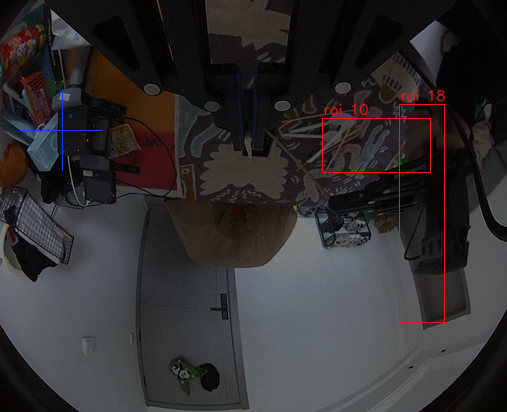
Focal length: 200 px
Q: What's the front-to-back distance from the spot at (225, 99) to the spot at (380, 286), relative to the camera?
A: 175.1 centimetres
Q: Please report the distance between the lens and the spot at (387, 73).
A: 29.6 centimetres
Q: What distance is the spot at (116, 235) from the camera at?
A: 103.1 centimetres
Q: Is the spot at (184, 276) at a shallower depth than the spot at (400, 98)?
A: No
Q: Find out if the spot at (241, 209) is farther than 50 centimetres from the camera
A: Yes
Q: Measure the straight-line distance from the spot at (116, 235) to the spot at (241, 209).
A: 87.8 centimetres
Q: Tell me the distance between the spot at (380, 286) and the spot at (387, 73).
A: 247.1 centimetres
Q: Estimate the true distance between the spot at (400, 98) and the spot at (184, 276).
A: 179.8 centimetres
